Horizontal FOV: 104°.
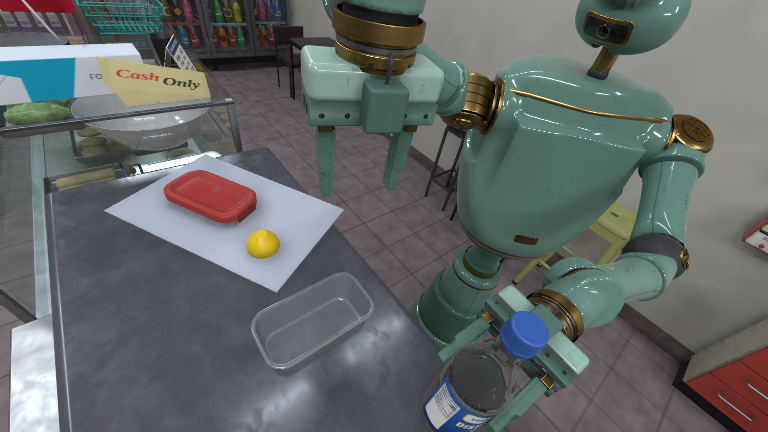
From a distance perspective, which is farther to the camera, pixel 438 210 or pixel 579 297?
pixel 438 210

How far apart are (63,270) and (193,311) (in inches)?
8.72

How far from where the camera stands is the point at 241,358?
41.9cm

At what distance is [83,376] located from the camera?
377 millimetres

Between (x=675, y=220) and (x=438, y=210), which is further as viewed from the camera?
(x=438, y=210)

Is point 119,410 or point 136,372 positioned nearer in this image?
point 119,410

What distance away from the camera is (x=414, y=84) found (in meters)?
0.243

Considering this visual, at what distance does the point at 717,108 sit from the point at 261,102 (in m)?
3.837

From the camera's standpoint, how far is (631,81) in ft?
2.098

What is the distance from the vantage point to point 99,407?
1.172ft

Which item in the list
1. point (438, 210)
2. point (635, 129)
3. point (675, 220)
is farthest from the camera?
point (438, 210)

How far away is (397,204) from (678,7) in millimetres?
2185

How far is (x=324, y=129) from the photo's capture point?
25.9 cm

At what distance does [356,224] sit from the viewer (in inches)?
92.86

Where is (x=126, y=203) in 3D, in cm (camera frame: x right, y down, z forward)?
(-49.9, -2.4, 58.6)

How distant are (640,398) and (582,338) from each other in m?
0.378

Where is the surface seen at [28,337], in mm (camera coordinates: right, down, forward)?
(-788, 269, 669)

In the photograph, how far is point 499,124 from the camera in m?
0.650

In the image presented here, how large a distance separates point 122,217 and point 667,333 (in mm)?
2747

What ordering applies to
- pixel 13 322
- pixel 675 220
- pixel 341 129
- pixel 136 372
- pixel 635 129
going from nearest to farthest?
pixel 136 372 < pixel 675 220 < pixel 635 129 < pixel 13 322 < pixel 341 129

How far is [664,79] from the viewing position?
60.53 inches

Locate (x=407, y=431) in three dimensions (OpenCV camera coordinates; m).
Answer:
(0.030, 0.276, 0.387)

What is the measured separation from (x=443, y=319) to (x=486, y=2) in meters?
2.149
